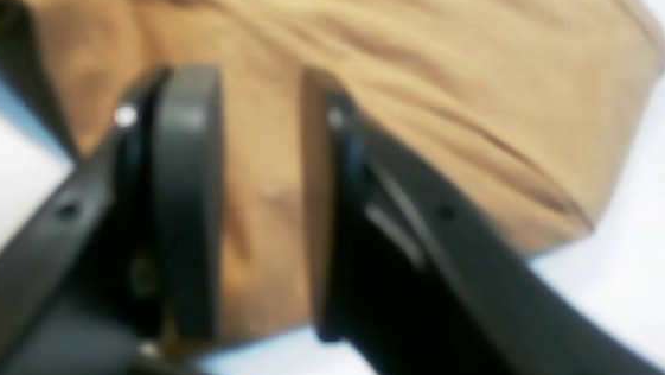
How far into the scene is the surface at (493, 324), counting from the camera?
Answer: around 7 cm
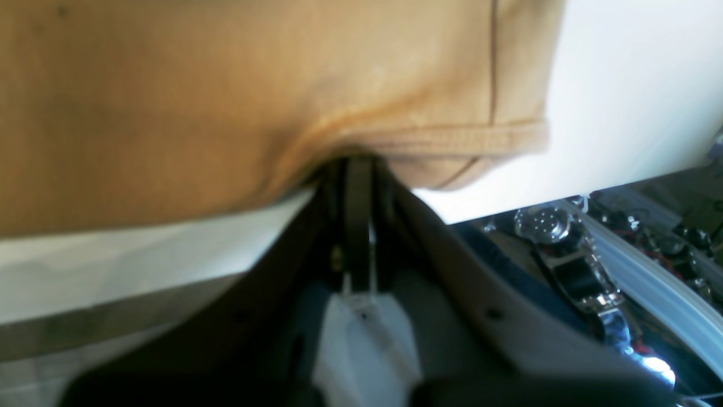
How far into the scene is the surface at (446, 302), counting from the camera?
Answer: around 6 cm
